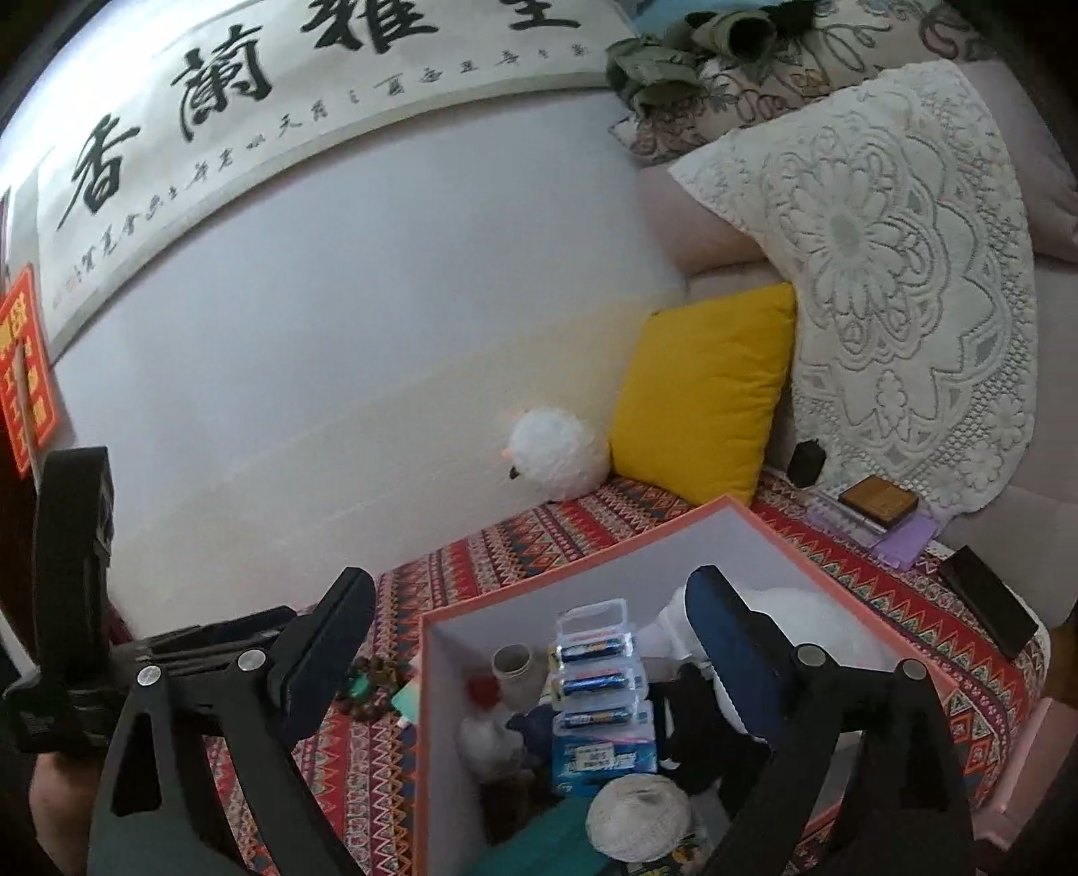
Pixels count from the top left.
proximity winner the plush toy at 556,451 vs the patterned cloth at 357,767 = the patterned cloth
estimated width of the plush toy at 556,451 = 8.1 in
